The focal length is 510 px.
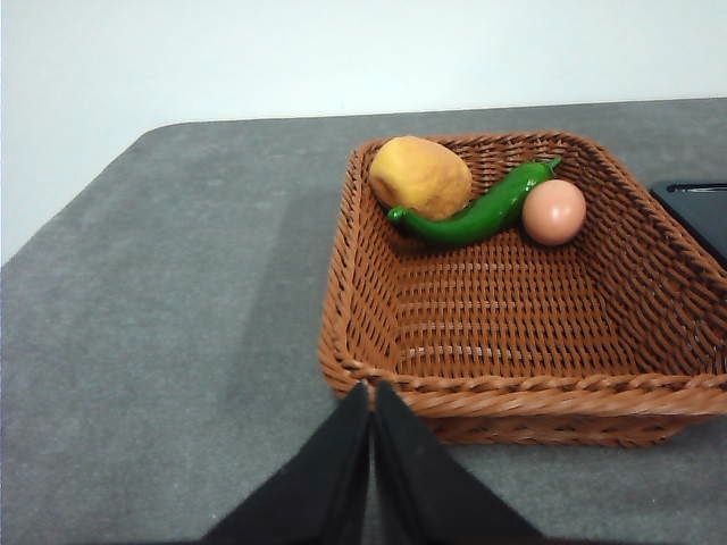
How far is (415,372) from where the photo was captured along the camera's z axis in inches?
11.00

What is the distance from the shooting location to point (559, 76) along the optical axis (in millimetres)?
698

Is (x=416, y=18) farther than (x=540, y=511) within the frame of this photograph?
Yes

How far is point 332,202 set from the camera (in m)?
0.481

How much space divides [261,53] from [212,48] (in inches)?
2.37

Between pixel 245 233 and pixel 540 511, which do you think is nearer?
pixel 540 511

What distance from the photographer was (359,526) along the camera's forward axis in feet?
0.349

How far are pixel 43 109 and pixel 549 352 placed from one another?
0.694m

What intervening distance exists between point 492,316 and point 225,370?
0.163 meters

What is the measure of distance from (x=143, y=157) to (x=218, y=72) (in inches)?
6.05

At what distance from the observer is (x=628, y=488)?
8.95 inches

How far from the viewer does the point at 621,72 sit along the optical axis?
699 millimetres

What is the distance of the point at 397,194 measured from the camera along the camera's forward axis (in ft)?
1.154

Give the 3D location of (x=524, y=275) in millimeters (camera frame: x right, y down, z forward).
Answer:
(104, 2, 354)

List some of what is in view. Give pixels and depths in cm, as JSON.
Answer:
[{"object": "orange-brown oval fruit", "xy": [420, 176], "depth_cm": 34.8}, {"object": "wicker basket", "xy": [512, 387], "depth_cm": 19.6}, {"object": "green pepper", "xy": [477, 211], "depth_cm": 37.9}, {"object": "small pinkish egg-like ball", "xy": [552, 211], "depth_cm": 35.7}]

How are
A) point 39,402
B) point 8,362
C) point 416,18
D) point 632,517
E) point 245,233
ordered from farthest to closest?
point 416,18, point 245,233, point 8,362, point 39,402, point 632,517

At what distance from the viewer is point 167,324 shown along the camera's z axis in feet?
1.102

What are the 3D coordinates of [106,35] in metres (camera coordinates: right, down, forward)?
(-0.326, -0.291, 0.635)
